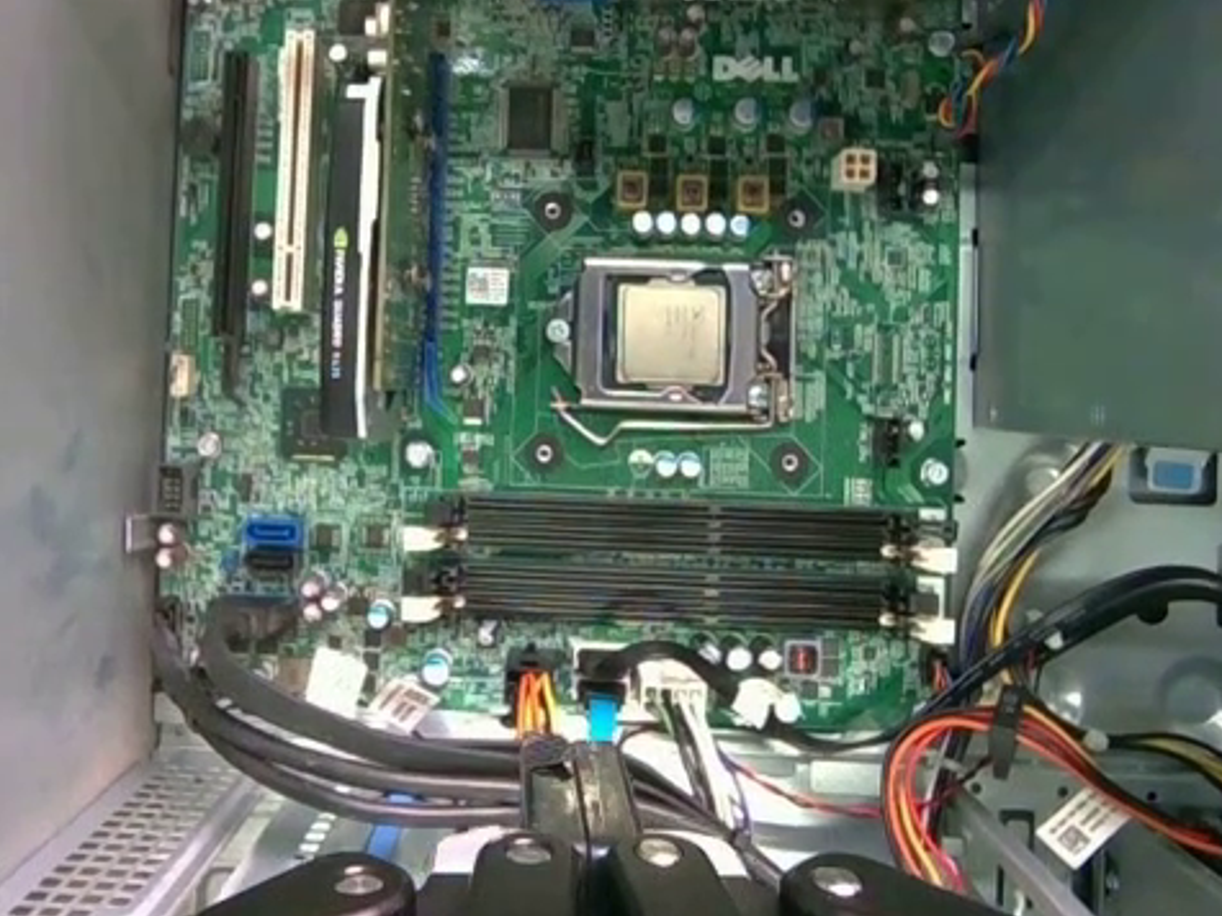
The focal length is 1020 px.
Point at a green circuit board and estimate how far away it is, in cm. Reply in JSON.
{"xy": [564, 137], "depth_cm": 31.8}
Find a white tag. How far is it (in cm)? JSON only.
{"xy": [1084, 822], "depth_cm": 26.6}
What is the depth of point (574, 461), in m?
0.315
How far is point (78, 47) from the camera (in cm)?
26.6
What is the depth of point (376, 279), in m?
0.251
